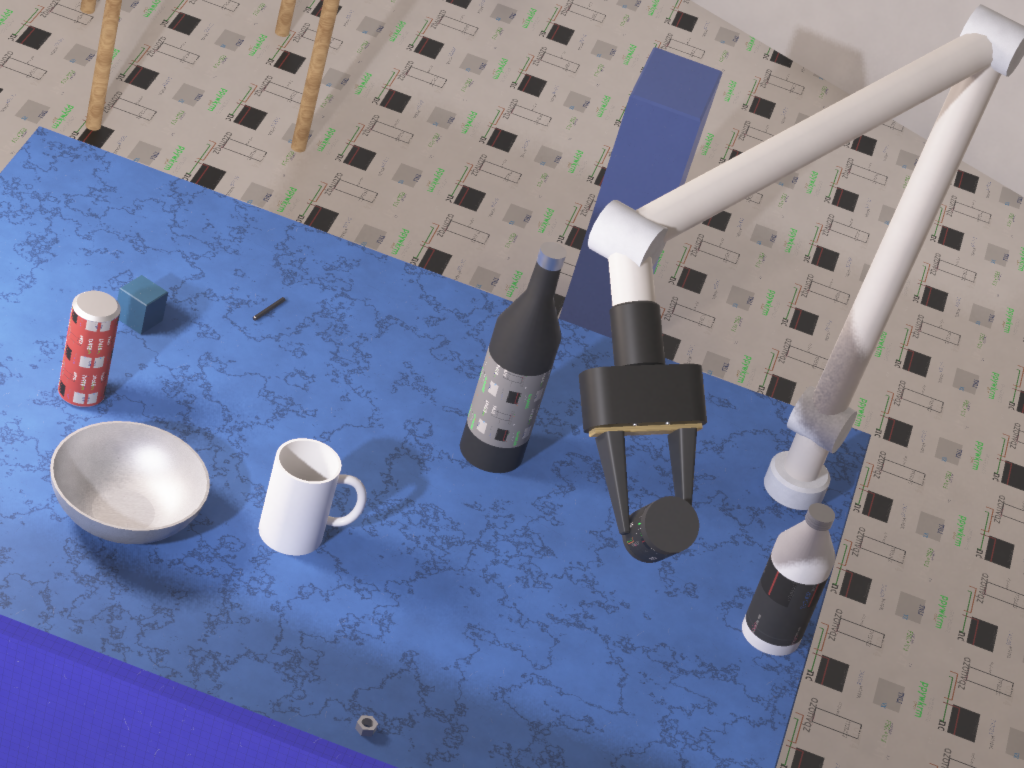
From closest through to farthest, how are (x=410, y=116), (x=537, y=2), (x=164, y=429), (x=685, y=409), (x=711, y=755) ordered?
1. (x=685, y=409)
2. (x=711, y=755)
3. (x=164, y=429)
4. (x=410, y=116)
5. (x=537, y=2)

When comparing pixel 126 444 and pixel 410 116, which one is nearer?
pixel 126 444

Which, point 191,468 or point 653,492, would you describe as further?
point 653,492

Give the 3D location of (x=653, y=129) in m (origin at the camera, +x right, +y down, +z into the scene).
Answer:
(0.235, -0.423, 4.467)

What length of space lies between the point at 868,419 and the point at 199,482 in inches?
82.22

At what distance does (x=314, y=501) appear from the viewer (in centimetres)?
288.3

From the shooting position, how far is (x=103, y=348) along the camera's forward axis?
9.770ft

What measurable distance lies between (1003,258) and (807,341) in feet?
1.908

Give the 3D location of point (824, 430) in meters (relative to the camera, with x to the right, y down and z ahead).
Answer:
(0.362, 0.054, 3.116)

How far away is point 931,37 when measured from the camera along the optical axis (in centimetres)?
542.6

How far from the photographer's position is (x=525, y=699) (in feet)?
9.342

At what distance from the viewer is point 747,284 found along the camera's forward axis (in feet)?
16.388

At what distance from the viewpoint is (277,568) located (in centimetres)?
290.9

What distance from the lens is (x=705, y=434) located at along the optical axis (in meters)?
3.259

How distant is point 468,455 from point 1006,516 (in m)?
1.792

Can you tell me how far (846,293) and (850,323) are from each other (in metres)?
2.001

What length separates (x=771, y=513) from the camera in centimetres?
317.5

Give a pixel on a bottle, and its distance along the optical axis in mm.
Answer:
(791, 584), 2923 mm
